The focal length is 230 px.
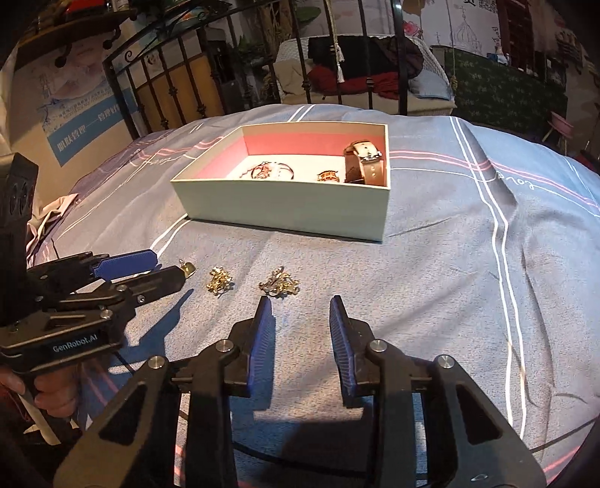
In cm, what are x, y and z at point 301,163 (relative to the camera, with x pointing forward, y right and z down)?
(28.0, 0.3, -9.9)

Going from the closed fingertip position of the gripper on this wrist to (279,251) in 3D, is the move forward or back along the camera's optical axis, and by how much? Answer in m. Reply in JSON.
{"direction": "forward", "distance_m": 0.048}

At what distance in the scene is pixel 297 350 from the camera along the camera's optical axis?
4.69 inches

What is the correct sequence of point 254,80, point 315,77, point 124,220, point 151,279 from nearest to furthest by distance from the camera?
1. point 151,279
2. point 124,220
3. point 315,77
4. point 254,80

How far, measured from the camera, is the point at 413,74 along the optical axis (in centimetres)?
102.3

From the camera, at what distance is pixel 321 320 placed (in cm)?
13.1

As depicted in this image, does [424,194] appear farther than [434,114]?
No

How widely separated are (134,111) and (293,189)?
1.26 metres

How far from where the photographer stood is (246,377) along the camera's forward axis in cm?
6.3

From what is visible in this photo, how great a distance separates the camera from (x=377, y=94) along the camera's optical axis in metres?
1.04

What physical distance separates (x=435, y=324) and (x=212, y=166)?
10.71 inches

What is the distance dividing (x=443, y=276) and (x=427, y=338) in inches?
1.91

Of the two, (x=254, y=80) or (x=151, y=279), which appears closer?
(x=151, y=279)

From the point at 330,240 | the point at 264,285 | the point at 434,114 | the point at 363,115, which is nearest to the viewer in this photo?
the point at 264,285

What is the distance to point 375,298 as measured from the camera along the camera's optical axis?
0.13 metres

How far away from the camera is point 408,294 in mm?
129

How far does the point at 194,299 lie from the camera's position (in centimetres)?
15.3

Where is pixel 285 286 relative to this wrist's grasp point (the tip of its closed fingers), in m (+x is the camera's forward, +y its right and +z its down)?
(0.021, -0.010, -0.008)

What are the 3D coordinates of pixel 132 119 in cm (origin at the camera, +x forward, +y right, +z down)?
(83.9, -86.9, -64.0)

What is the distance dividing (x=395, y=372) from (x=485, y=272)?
0.13 m

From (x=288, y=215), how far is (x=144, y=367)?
0.15 meters

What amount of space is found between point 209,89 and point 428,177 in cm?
90.0

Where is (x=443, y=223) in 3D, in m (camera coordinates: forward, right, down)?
(0.163, 0.119, -0.016)

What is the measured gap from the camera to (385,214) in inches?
6.03

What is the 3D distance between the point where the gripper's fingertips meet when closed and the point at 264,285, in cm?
3.6

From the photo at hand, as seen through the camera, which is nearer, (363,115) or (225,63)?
(363,115)

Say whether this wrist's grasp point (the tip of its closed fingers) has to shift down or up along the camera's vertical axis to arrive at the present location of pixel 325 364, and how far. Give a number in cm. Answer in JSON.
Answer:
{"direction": "down", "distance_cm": 2.8}
